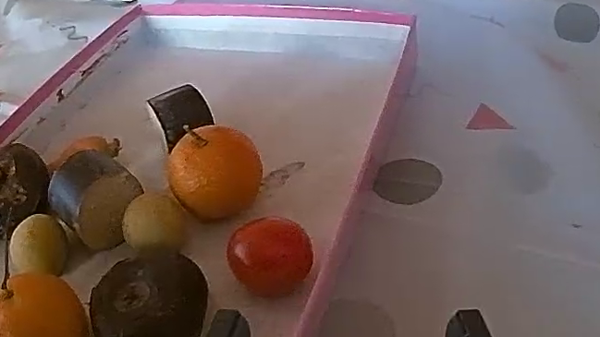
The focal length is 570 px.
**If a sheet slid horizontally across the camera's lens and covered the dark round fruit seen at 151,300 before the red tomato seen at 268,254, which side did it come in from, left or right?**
left

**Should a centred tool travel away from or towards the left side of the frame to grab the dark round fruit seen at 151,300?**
towards

